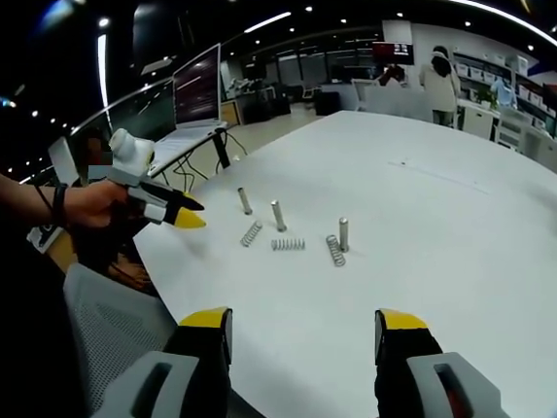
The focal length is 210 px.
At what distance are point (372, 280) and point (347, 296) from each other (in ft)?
0.139

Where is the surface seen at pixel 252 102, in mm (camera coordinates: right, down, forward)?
(-702, -2667, 4656)

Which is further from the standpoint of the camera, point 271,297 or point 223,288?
point 223,288

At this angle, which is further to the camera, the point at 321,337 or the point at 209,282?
the point at 209,282

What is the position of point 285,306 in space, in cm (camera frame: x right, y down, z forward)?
(0.7, 12.3, 24.0)

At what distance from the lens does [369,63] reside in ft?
11.418

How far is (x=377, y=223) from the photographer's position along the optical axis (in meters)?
0.319

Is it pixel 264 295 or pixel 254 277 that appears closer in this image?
pixel 264 295

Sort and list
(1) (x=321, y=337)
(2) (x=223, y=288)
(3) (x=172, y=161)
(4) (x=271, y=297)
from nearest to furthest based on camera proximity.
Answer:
1. (1) (x=321, y=337)
2. (4) (x=271, y=297)
3. (2) (x=223, y=288)
4. (3) (x=172, y=161)

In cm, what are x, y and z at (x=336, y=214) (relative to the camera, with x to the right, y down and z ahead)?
(10.4, 0.9, 35.9)

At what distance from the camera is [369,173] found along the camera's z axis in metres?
0.453

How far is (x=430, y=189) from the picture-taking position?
359 millimetres

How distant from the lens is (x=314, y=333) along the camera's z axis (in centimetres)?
20.1

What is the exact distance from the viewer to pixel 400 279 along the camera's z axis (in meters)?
0.226

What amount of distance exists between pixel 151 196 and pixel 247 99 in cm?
517.0

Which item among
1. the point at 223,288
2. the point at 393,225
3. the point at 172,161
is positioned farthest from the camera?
the point at 172,161

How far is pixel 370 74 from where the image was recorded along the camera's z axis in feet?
11.908

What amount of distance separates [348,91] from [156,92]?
4.792m

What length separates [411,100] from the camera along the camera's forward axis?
3.092 ft

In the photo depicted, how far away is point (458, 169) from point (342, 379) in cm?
57.5

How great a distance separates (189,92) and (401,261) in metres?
0.751

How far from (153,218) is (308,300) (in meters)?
0.251

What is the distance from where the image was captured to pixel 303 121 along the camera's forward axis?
13.457 feet
